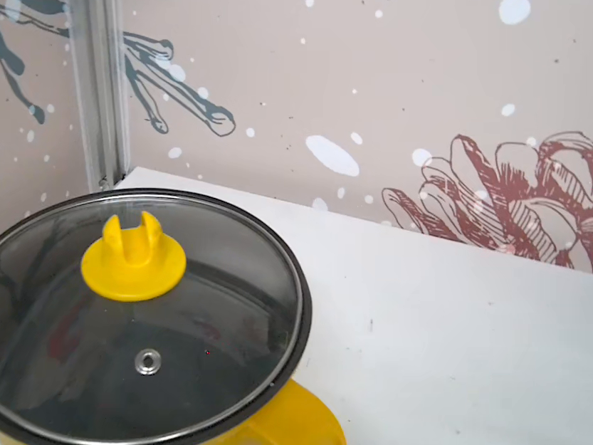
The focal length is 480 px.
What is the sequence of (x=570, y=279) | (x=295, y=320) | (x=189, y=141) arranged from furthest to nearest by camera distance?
(x=189, y=141), (x=570, y=279), (x=295, y=320)

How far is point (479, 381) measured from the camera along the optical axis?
0.382m

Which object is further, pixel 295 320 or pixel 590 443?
pixel 590 443

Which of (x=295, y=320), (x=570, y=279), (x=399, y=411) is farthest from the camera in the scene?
(x=570, y=279)

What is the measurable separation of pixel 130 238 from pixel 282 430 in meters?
0.101

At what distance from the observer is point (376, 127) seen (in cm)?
52.3

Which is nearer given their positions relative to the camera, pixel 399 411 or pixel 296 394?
pixel 296 394

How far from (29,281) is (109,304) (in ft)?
0.152

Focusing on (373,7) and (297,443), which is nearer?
(297,443)

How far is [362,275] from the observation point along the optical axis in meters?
0.460

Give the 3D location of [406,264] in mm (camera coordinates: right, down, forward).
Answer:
(100, 38, 483)

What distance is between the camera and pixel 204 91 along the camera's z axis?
535 millimetres

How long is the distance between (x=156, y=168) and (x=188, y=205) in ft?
1.081

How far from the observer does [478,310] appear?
17.53 inches

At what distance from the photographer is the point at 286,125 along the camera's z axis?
0.538 metres

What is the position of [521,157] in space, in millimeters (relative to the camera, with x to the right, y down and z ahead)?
(211, -58, 513)

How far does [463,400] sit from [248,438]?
0.226 m

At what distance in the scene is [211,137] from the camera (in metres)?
0.561

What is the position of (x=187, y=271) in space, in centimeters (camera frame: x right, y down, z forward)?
(-5.4, 2.2, 22.8)

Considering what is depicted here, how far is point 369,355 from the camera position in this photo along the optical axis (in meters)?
0.384

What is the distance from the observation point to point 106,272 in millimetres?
205

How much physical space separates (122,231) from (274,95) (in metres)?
0.347

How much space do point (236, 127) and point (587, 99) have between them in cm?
32.9
